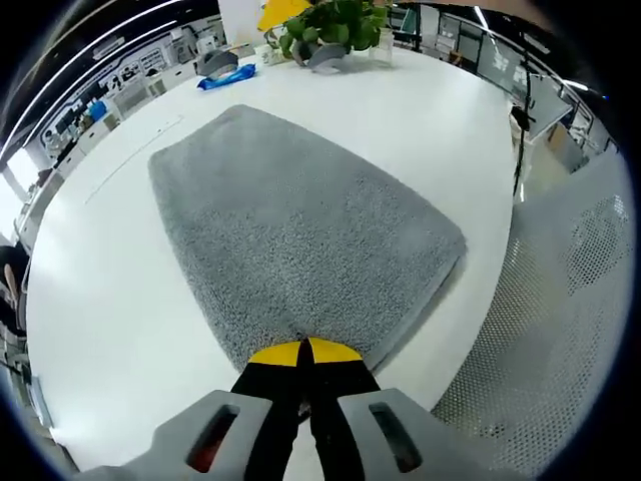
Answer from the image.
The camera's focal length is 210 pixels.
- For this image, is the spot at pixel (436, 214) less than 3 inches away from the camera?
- nope
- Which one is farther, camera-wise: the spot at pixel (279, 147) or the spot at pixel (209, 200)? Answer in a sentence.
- It's the spot at pixel (279, 147).
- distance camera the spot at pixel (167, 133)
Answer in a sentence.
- Its depth is about 12.0 inches.
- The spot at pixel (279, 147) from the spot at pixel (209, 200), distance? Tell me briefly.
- Roughly 3.8 inches in a straight line.
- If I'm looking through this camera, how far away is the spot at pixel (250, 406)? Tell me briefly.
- Close to 2.0 inches.
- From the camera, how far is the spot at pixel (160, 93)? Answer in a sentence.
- The depth is 57.2 inches.
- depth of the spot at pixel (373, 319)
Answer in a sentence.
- The camera is 4.6 inches from the spot at pixel (373, 319).
